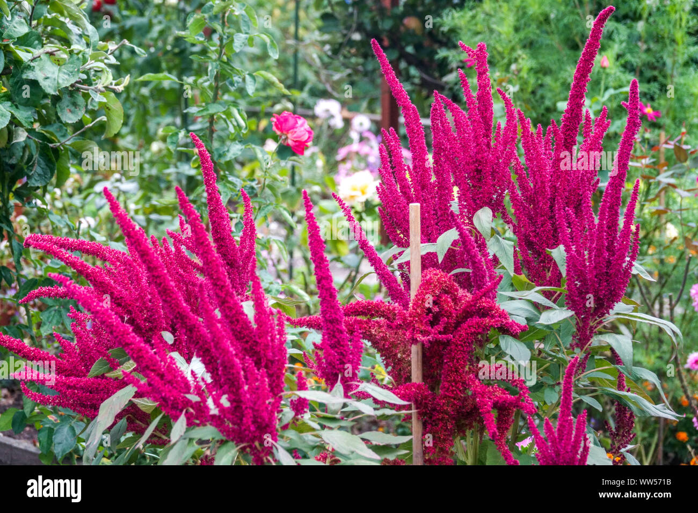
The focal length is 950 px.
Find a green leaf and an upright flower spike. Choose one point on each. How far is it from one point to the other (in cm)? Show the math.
Green leaf: pixel (641, 404), depth ~ 151.8 cm
Upright flower spike: pixel (557, 172), depth ~ 152.4 cm
Offset across the image ~ 39.5 cm
Depth offset = 152.4 - 151.8 = 0.6 cm
Total distance = sqrt(offset across the image**2 + depth offset**2) = sqrt(39.5**2 + 0.6**2) = 39.5 cm
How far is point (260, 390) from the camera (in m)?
1.28
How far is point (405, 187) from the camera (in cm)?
158.4
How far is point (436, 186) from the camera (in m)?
1.57
